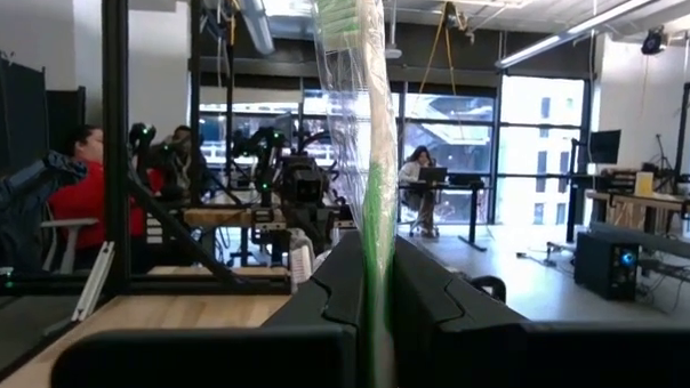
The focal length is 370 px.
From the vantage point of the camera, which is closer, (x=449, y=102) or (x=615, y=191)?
(x=615, y=191)

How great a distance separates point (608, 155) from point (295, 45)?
11.586ft

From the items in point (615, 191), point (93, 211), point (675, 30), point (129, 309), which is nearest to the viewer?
point (129, 309)

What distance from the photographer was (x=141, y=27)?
3.54 m

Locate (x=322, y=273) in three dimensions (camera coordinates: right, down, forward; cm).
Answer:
(-0.5, 1.6, 7.8)

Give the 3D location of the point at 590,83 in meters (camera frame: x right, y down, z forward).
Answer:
(3.130, -1.409, 4.713)

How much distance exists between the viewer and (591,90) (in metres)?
4.71

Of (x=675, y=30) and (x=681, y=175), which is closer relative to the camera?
(x=681, y=175)

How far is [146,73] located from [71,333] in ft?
12.00

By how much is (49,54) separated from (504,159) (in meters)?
5.05

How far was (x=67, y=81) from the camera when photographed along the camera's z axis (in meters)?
3.32

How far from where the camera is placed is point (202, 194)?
1.97 metres

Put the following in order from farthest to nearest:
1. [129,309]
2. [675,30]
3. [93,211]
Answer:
[675,30] > [93,211] > [129,309]

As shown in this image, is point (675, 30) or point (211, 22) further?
point (675, 30)

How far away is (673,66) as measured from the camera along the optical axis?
4.46 m

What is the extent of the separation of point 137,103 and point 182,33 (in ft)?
2.67

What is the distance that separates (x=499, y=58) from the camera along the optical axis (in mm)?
4632

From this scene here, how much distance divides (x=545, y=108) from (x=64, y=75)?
17.536 feet

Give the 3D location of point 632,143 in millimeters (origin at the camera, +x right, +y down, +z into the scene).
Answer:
(3533, -625, 4551)

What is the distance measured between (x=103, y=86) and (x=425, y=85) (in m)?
4.41

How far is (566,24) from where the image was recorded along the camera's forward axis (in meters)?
4.37

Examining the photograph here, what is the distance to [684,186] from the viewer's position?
3292 millimetres

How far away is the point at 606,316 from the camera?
8.353 ft
